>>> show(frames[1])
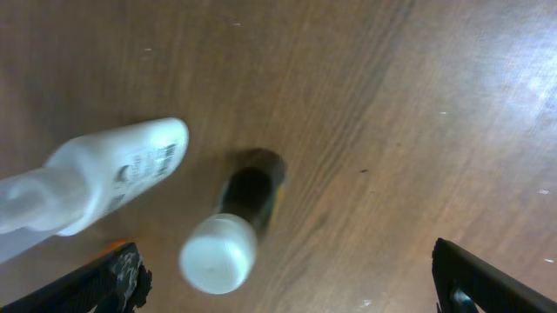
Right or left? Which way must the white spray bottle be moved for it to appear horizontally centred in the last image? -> Right.
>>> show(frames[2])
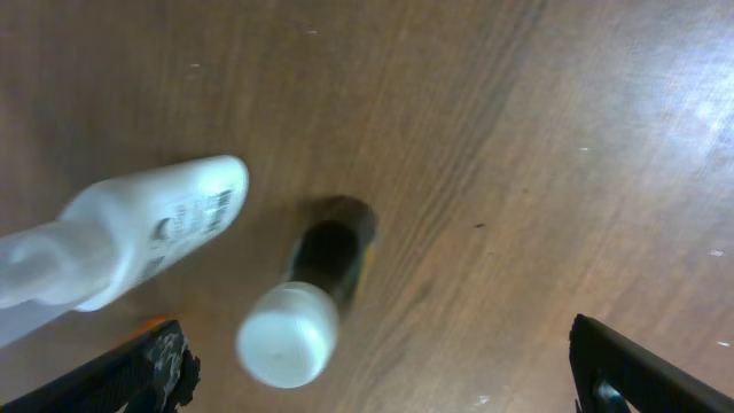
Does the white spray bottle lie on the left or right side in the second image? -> Left.
